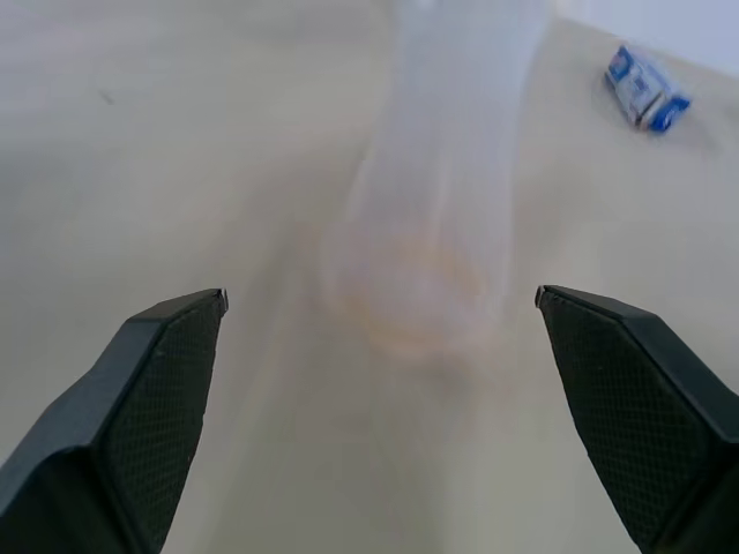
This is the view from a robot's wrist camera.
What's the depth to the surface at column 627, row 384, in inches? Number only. 2.8
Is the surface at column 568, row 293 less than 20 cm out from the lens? Yes.
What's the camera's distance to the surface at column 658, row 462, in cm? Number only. 6.4
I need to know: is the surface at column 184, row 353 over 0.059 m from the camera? Yes.
